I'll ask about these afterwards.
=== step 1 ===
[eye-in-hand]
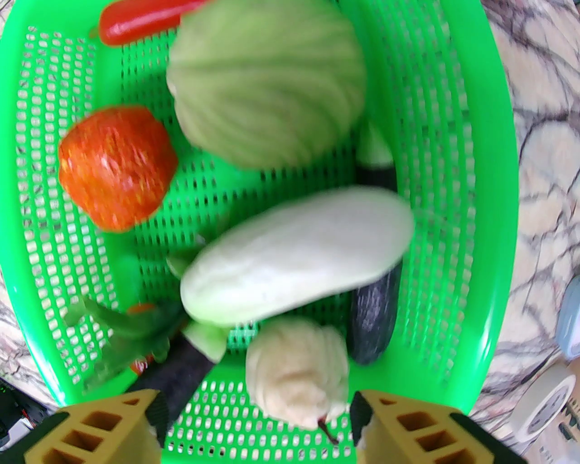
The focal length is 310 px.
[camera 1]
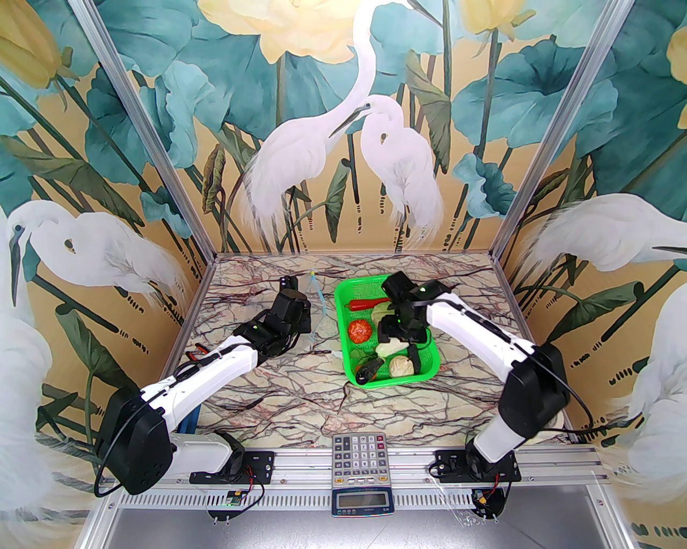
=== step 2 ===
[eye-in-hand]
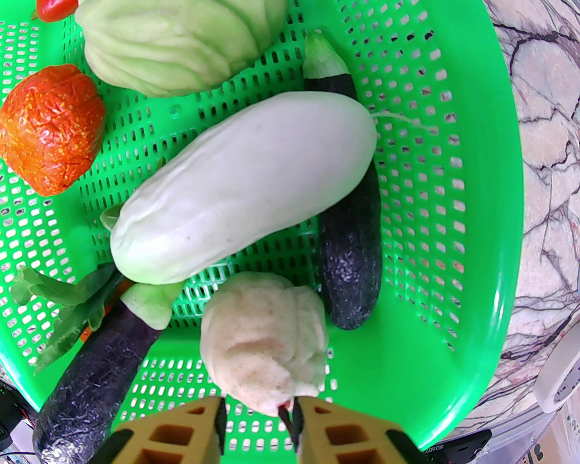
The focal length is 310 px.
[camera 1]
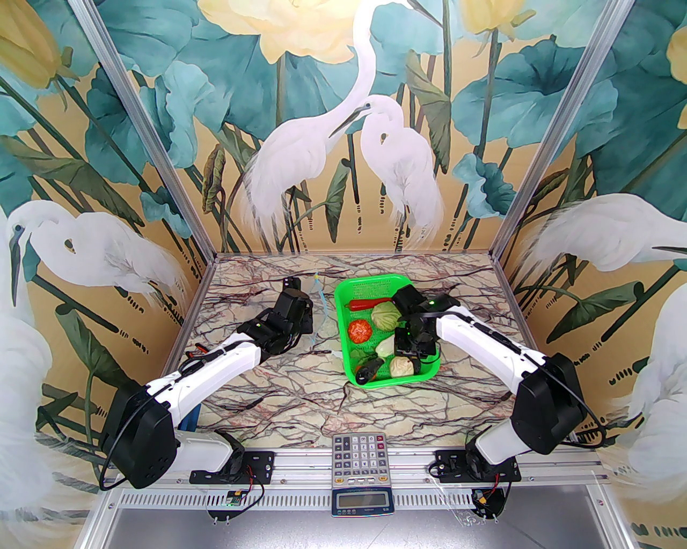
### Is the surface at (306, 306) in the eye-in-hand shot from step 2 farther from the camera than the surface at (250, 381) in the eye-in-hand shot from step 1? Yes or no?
no

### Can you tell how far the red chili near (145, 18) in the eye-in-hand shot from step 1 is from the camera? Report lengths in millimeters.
147 mm

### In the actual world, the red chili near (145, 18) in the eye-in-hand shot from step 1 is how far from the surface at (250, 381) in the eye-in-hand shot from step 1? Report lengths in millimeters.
237 mm

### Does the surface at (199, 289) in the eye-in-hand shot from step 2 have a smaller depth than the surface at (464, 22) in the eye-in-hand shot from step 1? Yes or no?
no

